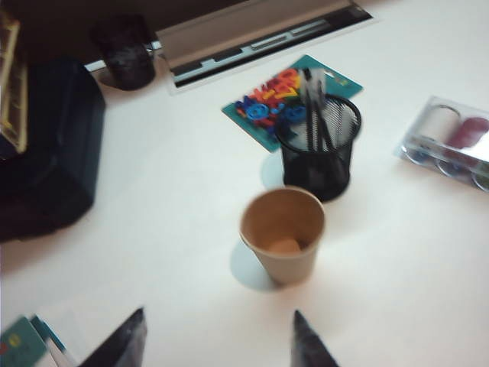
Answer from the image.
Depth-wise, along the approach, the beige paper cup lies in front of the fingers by 9 inches.
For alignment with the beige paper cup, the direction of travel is right.
